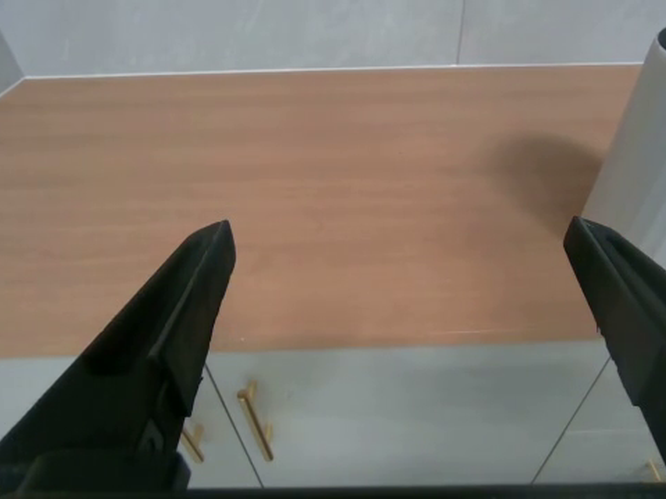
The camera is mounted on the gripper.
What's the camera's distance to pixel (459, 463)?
630 millimetres

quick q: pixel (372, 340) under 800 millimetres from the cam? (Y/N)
Y

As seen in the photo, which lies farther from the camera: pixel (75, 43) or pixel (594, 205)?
pixel (75, 43)

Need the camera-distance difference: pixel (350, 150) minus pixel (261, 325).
207 millimetres

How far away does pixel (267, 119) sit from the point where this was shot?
684 millimetres

